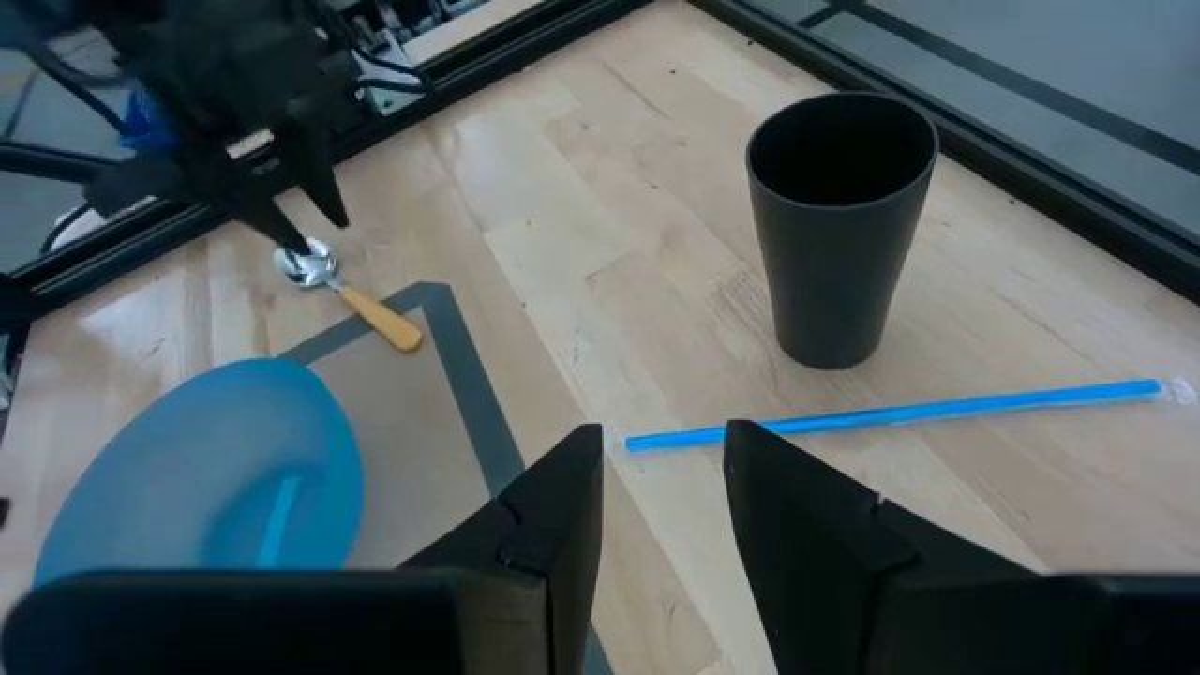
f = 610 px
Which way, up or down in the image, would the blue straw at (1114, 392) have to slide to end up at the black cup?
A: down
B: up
B
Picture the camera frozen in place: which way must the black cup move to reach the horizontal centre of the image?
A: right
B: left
B
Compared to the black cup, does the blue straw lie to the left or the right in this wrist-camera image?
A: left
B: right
B
